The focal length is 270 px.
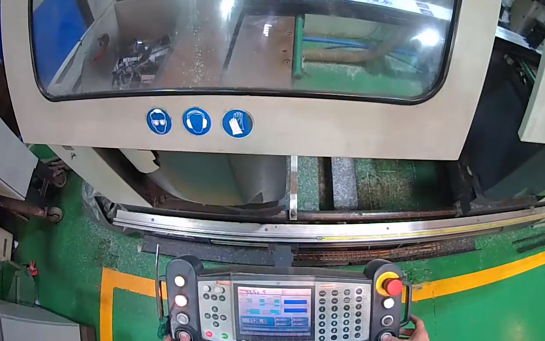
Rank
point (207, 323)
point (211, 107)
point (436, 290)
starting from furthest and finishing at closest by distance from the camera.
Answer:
point (436, 290) → point (207, 323) → point (211, 107)

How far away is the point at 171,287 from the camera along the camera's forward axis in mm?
547

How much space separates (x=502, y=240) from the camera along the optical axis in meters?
1.444

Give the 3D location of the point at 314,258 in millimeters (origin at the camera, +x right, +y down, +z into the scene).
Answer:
(196, 437, 1290)

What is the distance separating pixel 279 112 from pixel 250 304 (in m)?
0.414

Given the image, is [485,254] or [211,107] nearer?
[211,107]

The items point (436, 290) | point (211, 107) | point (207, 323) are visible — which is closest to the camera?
point (211, 107)

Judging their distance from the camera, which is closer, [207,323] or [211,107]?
[211,107]

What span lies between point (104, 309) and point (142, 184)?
1.121m

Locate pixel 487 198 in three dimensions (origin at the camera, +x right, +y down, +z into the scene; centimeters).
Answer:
(101.6, 15.8, 100.2)

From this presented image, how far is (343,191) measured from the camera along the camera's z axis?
1.514m

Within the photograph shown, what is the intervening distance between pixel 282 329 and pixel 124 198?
0.805m

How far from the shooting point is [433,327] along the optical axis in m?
1.237

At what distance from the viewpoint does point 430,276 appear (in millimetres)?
1380

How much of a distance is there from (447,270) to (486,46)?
1585 mm

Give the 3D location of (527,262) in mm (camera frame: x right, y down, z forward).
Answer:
(1750, 724, 1205)

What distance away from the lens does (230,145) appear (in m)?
0.426

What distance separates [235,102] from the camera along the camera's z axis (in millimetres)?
379

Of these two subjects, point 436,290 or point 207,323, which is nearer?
point 207,323

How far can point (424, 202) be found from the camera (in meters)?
1.677

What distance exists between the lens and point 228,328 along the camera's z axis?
54.3 cm

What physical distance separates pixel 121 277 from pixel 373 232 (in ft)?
5.174

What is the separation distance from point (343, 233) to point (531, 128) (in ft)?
2.622
